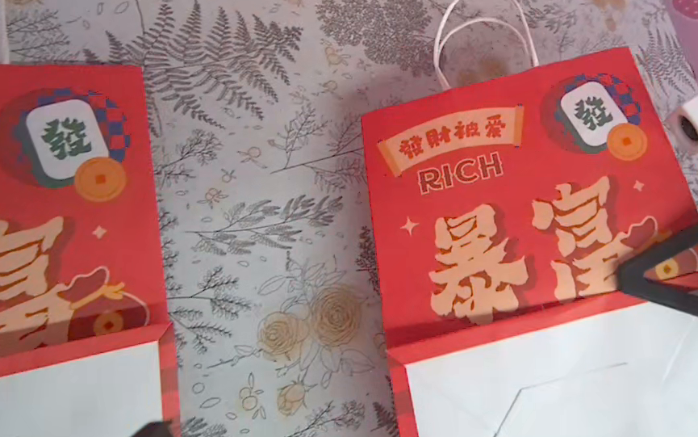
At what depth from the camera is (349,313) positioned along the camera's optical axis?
411 mm

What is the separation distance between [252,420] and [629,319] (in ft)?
0.778

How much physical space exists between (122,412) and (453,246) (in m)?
0.194

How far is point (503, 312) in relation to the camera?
0.310 m

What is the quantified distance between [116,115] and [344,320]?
0.198 m

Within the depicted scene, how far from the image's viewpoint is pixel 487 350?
0.307 metres

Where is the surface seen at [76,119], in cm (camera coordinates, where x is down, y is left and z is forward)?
(-6.1, 16.5, 37.8)

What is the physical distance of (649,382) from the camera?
295mm

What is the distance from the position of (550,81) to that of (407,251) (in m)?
0.139

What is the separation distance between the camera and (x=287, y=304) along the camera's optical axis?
398 mm

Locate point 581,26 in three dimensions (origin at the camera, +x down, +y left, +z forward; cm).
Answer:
(-21.6, -28.0, 59.5)

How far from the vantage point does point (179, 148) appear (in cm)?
40.0

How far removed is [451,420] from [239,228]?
18.7cm

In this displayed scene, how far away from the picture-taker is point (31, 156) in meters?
0.365

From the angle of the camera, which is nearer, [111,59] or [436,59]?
[111,59]

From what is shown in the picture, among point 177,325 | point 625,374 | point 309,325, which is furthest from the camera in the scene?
point 309,325

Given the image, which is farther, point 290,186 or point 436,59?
point 436,59

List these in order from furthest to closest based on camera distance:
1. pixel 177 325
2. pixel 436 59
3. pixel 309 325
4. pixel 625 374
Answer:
pixel 436 59 → pixel 309 325 → pixel 177 325 → pixel 625 374

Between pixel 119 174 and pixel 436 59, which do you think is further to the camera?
pixel 436 59

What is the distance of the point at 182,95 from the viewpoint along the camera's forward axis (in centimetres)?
40.9

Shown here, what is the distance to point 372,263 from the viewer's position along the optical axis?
42.6cm

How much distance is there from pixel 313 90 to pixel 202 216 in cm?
12.5

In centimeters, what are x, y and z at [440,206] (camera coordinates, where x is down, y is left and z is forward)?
(-0.7, -5.8, 33.1)
